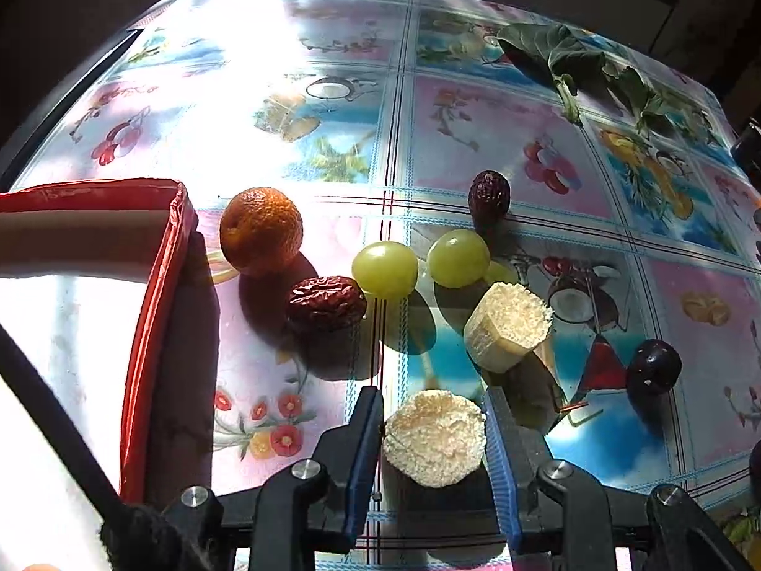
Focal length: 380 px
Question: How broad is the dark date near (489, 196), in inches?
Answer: 0.8 in

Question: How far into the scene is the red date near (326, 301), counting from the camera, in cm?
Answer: 13.5 cm

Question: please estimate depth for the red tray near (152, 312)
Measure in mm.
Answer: 105 mm

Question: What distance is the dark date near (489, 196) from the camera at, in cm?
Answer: 17.7 cm

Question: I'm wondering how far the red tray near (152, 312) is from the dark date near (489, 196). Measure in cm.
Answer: 15.3 cm

